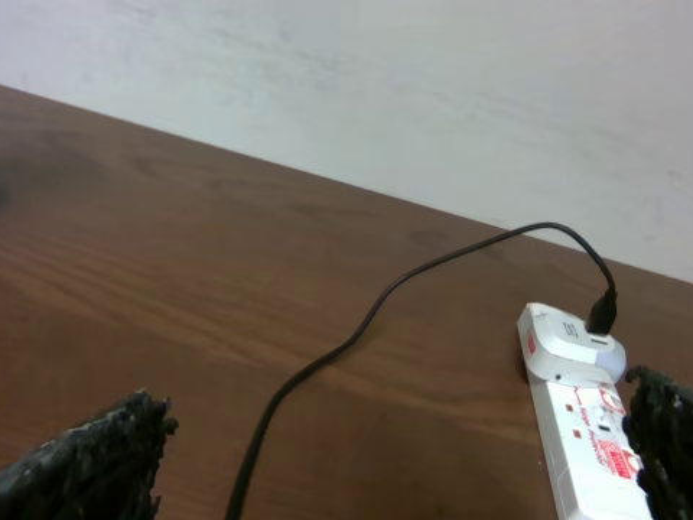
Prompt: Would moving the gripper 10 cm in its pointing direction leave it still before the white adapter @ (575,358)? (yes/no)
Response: Yes

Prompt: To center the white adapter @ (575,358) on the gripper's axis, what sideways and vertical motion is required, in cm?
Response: 13.4 cm right, 12.9 cm down

